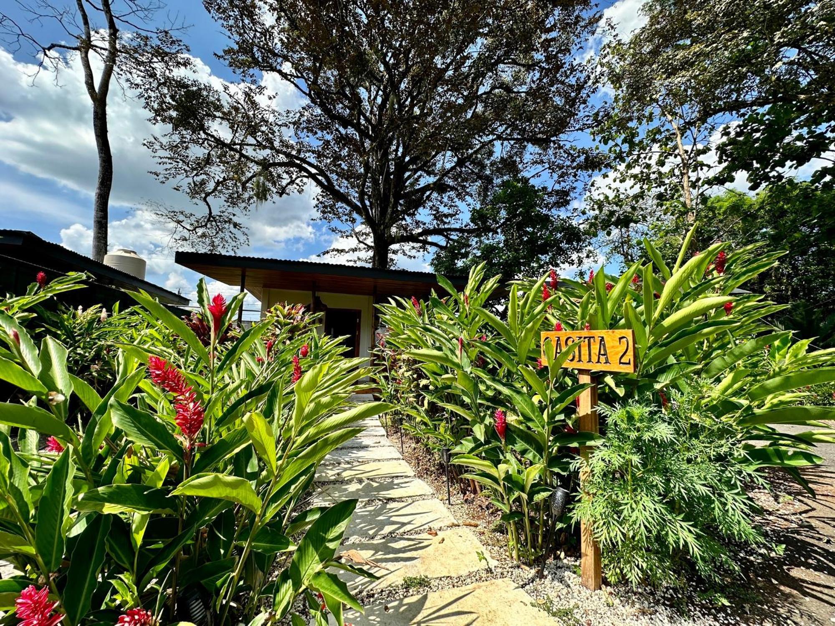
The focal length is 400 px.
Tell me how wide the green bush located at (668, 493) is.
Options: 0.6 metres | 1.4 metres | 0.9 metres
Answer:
0.9 metres
